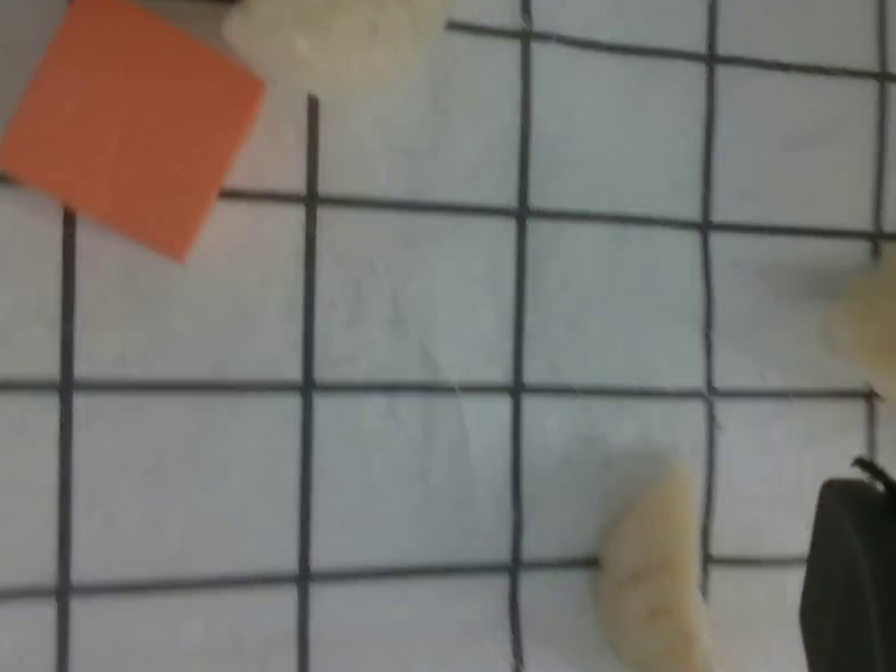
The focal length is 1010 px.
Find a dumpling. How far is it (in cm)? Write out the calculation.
Location: (647, 589)
Edge pixels: (597, 594), (701, 579)
Span in pixels = sqrt((701 - 597)^2 + (594 - 579)^2) = 105 px
Physical span ≈ 2.5 cm
Distance = focal length * physical span / span in pixels = 1010 * 2.5 / 105 = 24.0 cm
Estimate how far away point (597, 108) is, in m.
0.245
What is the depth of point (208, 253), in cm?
21.8
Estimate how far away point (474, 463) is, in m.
0.235
